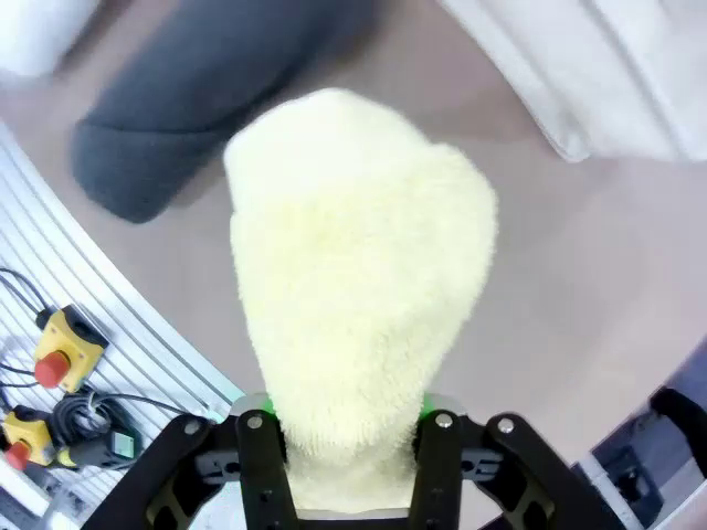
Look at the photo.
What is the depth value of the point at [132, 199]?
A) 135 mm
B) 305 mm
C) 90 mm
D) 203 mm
D) 203 mm
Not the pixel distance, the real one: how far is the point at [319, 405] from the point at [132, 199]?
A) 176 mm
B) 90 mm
A) 176 mm
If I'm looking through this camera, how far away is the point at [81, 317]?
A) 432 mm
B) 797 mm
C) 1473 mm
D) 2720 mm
A) 432 mm
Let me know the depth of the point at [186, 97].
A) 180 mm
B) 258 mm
A) 180 mm
